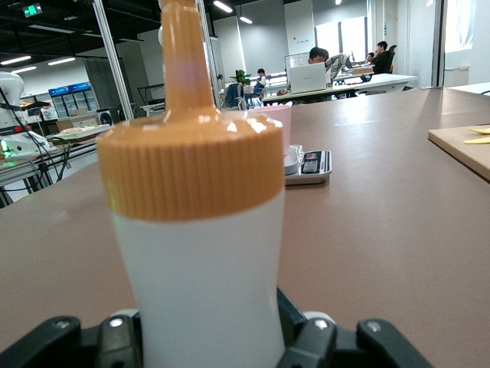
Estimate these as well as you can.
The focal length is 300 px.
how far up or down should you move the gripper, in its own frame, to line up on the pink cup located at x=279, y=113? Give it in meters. Up 0.139 meters.
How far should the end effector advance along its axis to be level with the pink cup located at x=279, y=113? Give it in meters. Roughly 0.338 meters.
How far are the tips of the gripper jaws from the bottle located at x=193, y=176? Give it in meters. Roughly 0.115 meters.
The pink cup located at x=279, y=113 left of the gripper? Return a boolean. False
